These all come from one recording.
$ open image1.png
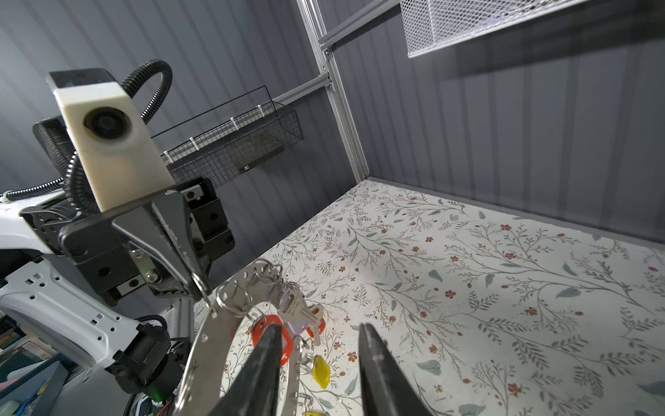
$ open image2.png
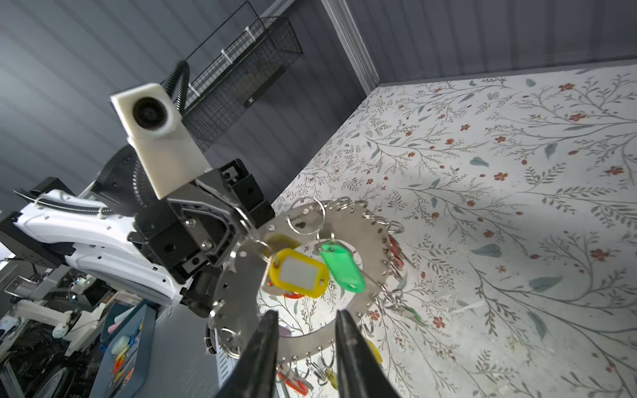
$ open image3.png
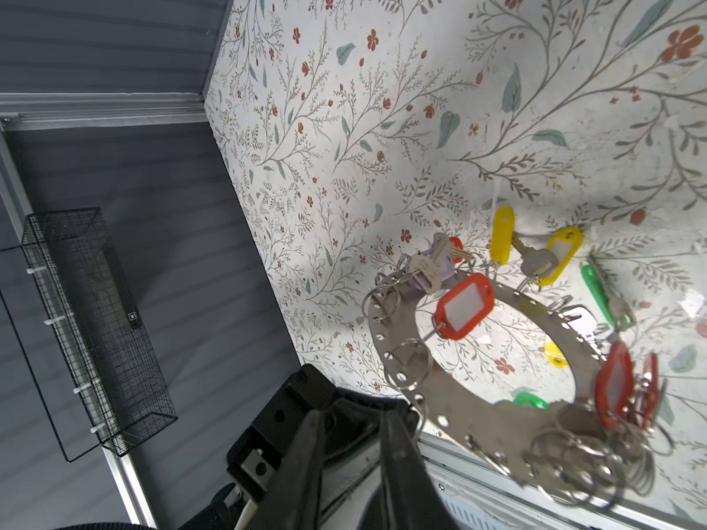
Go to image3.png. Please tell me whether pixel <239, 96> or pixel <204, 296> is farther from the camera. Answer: pixel <204, 296>
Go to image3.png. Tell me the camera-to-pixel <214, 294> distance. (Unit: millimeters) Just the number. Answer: 721
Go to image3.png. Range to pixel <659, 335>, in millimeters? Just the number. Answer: 215
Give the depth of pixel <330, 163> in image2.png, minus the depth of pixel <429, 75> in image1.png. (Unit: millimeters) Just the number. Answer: 136
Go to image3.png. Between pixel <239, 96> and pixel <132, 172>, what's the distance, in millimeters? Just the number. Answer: 318
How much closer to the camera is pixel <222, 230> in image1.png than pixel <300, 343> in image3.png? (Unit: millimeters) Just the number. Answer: 484
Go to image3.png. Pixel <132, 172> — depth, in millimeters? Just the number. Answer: 661
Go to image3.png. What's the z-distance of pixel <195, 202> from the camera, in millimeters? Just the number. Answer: 728
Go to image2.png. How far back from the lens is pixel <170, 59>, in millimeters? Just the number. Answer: 575
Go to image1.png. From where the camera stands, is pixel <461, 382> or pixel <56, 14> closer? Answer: pixel <461, 382>
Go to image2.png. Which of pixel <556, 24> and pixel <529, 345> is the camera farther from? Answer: pixel <556, 24>
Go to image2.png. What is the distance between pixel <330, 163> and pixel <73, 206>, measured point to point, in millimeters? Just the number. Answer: 555
